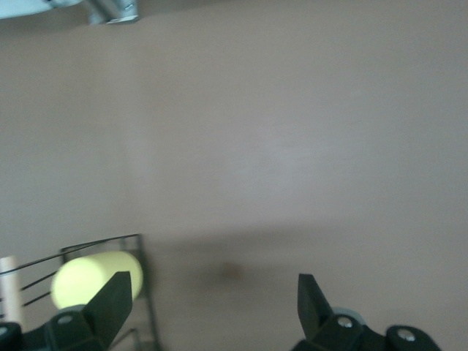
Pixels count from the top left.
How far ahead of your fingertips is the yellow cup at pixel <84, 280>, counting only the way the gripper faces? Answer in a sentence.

Ignoring sideways offset, the yellow cup at pixel <84, 280> is ahead of the fingertips along the gripper's axis by 5.3in.

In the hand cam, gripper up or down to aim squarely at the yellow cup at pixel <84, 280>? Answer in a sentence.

For pointing at the yellow cup at pixel <84, 280>, the required shift in the wrist image is down.

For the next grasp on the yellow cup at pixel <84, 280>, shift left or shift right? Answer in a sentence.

To bring the tool in line with the yellow cup at pixel <84, 280>, nudge it left.

